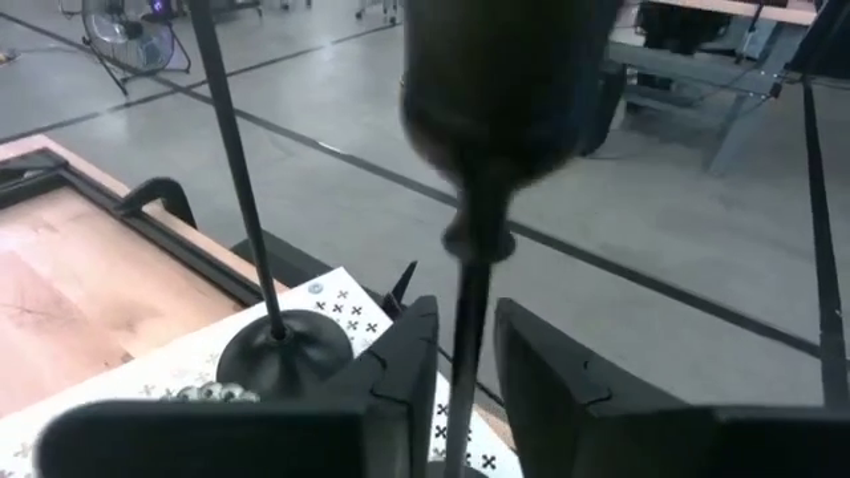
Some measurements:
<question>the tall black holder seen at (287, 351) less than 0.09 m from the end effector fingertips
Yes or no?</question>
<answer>no</answer>
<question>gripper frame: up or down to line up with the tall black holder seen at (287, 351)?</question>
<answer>down</answer>
